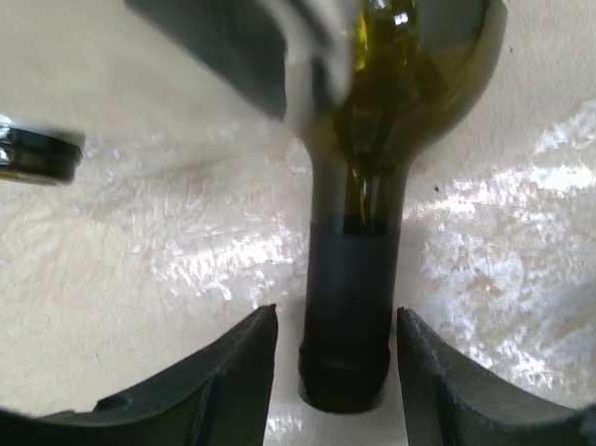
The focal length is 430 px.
Checking alignment with the wine bottle at pixel 427,42: does the arm go left or right? Right.
Approach-axis distance from fingertips to the wine bottle at pixel 427,42, please. About 2.9cm.
